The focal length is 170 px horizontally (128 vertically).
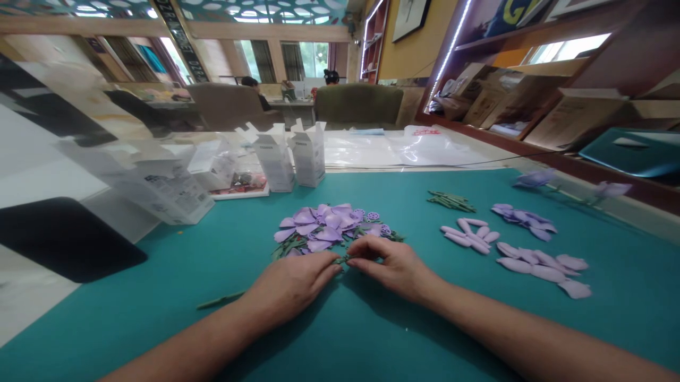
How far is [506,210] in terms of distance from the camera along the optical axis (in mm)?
414

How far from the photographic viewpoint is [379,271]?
206mm

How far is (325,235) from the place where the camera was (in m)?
0.329

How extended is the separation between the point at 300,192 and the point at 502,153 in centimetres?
82.6

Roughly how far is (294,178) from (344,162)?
244 mm

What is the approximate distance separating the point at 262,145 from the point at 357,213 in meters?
0.292

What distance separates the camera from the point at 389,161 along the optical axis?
69.0cm

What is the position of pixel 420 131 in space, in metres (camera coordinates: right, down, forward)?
(0.473, -0.469, 0.972)

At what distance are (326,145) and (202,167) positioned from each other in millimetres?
567

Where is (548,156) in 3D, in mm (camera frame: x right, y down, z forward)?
(717, -162, 569)

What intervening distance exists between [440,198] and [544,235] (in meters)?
0.213

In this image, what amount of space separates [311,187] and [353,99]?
1.270 m

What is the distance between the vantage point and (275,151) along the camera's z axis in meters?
0.375

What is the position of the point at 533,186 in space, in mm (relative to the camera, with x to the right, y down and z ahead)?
(586, -22, 501)

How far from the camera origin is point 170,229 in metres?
0.368

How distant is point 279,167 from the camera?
0.407 metres

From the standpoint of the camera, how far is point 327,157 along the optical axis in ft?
2.313

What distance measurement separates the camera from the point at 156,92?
335.7cm
